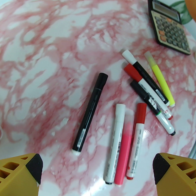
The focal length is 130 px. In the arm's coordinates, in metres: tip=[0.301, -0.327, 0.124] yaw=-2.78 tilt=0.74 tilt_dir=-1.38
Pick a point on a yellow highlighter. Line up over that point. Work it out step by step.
Yellow highlighter: at (160, 80)
Going straight down, the gripper lands at: (79, 145)
Error right in the picture ~ 0.167 m
Error up in the picture ~ 0.122 m
Picture right, in the arm's axes = (cos(yaw), sin(yaw)) = (cos(-2.78), sin(-2.78)) = (-0.935, -0.354)
Picture up, in the arm's axes = (-sin(yaw), cos(yaw)) = (0.354, -0.935)
Move = error right * picture right + error up * picture up = 0.167 * (-0.935, -0.354) + 0.122 * (0.354, -0.935) = (-0.113, -0.173) m
Target = tip + move = (0.301, -0.327) + (-0.113, -0.173) = (0.188, -0.500) m
Length of the move = sqrt((-0.113)**2 + (-0.173)**2) = 0.207 m
Lined up already (within 0.02 m)? 0.207 >= 0.02, so no
